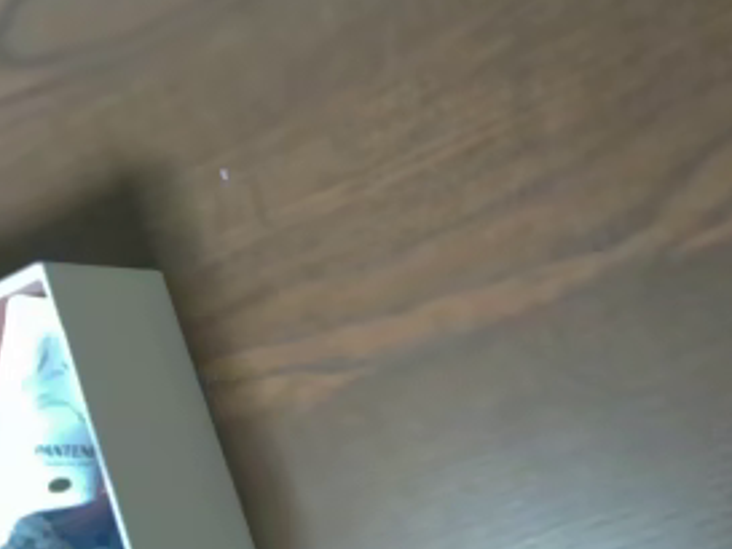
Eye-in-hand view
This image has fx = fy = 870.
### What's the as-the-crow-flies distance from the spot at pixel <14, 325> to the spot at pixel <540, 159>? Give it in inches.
9.6 inches.

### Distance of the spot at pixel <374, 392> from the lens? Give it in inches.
15.9 inches.

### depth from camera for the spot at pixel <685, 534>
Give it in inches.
14.0 inches.

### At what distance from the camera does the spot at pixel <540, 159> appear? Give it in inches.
15.0 inches.

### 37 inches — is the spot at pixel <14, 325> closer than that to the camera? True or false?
True.

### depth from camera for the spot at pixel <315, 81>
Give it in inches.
16.5 inches.

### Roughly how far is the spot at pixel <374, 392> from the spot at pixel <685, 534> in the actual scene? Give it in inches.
5.6 inches.

